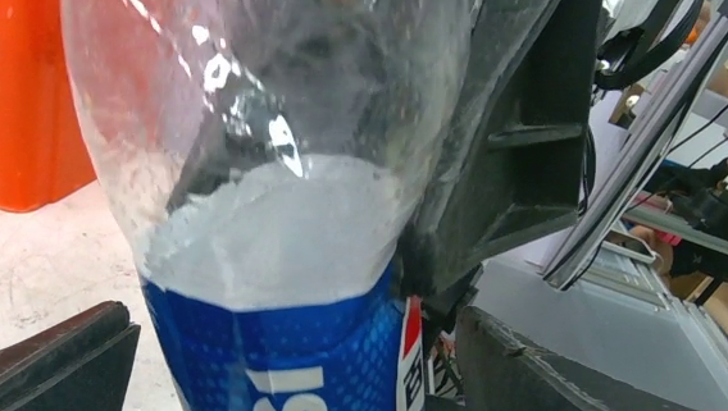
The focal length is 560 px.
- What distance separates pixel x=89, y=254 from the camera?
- 0.541 meters
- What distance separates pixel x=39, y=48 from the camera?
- 0.470 meters
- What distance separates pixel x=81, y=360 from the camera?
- 0.106 meters
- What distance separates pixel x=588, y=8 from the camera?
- 0.142 meters
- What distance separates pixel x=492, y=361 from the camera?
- 0.116 meters
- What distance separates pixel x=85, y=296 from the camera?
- 0.494 meters
